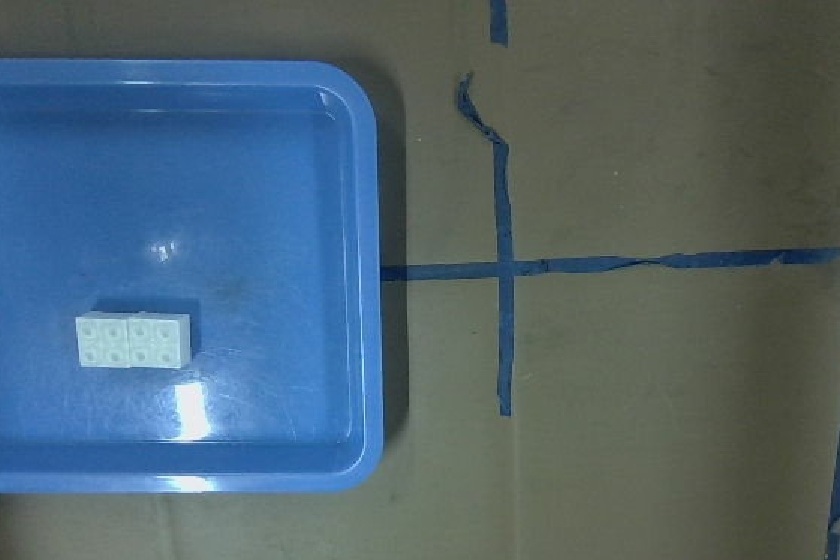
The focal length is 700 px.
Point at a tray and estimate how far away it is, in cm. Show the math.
Position in the image: (204, 190)
Edges: (186, 62), (186, 490)
Size in the image = 490 - 62 = 428 px
Actual size ≈ 26.3 cm
Distance from the camera = focal length * actual size / size in the image = 700 * 26.3 / 428 = 43.0 cm
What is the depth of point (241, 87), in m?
0.39
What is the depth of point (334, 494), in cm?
49.4
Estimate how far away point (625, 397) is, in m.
0.48
